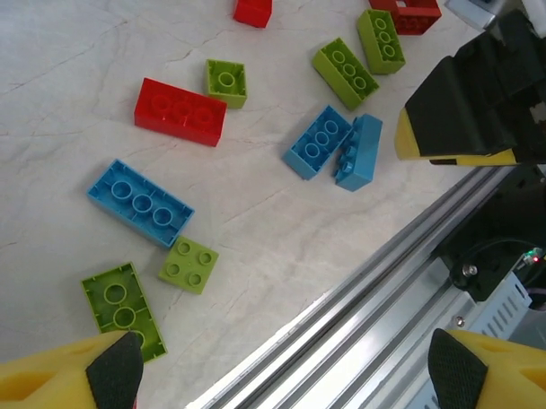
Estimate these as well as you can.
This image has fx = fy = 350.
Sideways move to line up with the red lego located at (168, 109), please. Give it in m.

0.085 m left

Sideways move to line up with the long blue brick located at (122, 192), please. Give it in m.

0.109 m left

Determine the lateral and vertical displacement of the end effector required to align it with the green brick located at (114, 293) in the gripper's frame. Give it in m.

0.107 m left and 0.069 m down

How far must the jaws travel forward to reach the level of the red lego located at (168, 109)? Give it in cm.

20.3 cm

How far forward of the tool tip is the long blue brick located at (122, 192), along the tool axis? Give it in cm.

15.4 cm

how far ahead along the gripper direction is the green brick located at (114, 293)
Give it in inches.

4.3 in

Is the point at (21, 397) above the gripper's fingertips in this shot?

no

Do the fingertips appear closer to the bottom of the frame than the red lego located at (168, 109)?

yes

